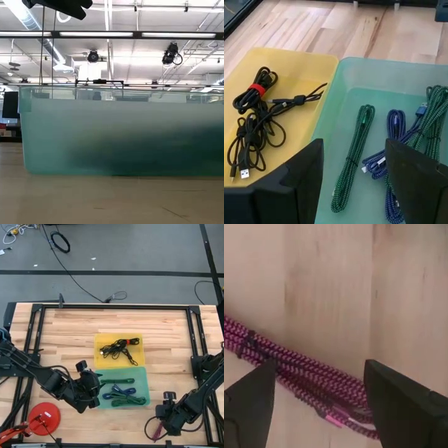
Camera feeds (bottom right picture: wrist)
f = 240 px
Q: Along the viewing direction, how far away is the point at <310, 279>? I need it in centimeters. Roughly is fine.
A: Roughly 13 cm
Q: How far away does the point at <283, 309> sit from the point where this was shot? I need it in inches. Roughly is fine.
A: Roughly 5 in
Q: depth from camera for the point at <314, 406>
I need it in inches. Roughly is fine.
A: Roughly 5 in
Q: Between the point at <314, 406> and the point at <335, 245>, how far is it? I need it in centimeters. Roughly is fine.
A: Roughly 8 cm
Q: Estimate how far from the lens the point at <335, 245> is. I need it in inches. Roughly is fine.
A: Roughly 5 in
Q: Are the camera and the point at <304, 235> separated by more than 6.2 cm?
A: Yep
